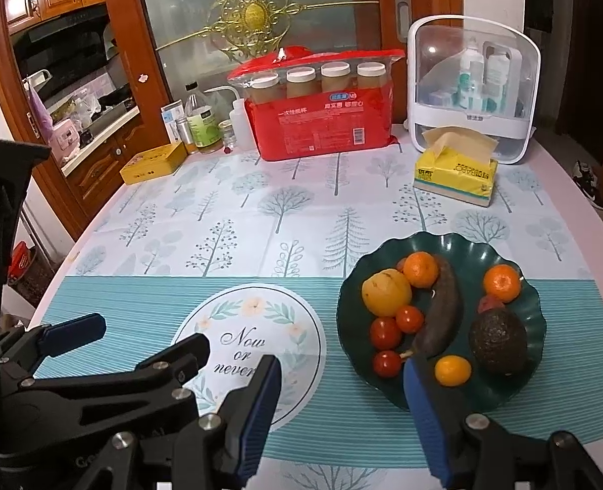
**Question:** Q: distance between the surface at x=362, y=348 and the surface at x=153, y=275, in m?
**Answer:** 0.356m

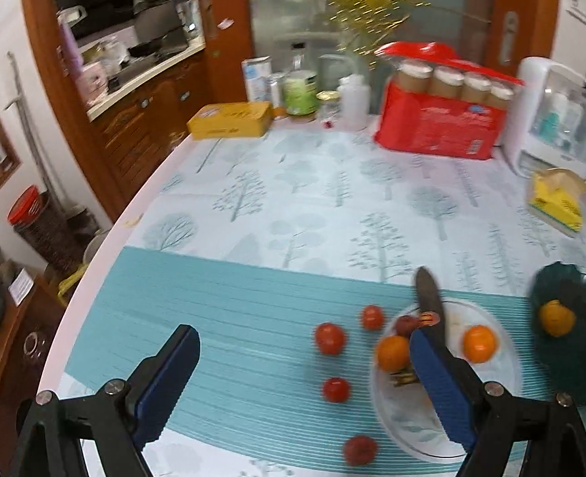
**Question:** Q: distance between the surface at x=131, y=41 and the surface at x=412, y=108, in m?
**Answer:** 2.204m

